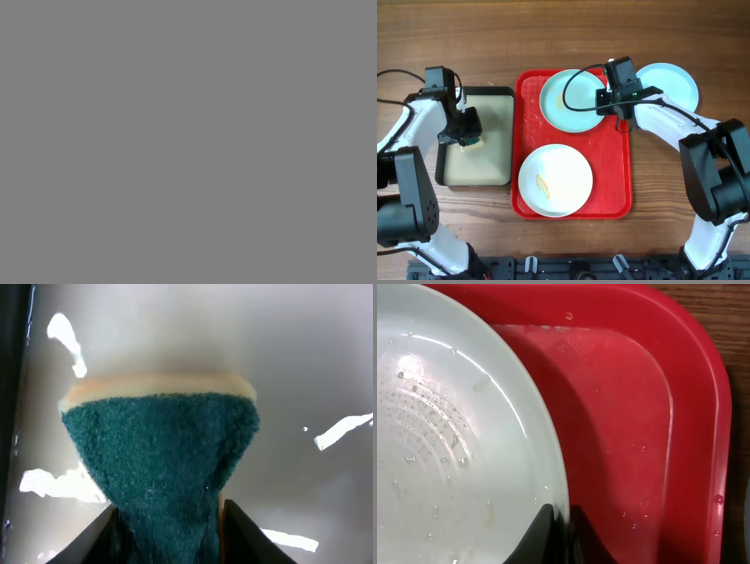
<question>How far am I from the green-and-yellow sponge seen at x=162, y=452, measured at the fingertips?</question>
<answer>roughly 3.8 cm</answer>
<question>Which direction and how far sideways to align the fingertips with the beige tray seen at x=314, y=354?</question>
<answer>About 4.9 cm to the right.</answer>
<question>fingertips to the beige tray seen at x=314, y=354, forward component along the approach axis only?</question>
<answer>Estimated 1.8 cm.</answer>
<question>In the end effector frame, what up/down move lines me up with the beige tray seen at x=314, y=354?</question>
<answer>Looks like 5.6 cm up.</answer>
